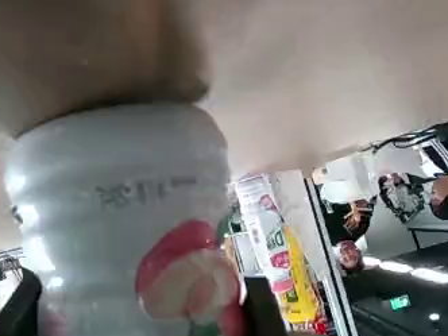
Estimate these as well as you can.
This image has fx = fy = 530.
- How far away from the viewer does the surface at (160, 92) sit?
- 12.8 centimeters
- Please report the distance between the lens and the bottle at (127, 240).
- 11.6 centimeters
- Give me the depth of the surface at (189, 120).
- 12.7 centimeters
- Does the surface at (42, 140) lie farther from the camera than the surface at (346, 69)?
- no
- How much is the distance from the bottle at (127, 240) to the surface at (189, 120)?
- 3.2 centimeters
- The surface at (249, 78): more than 28 centimeters from the lens or not?
- no
- Farther one, the surface at (278, 188) or the surface at (168, 204)?
- the surface at (278, 188)
- Q: distance between the surface at (346, 69) and the surface at (249, 78)?
- 4.0 centimeters
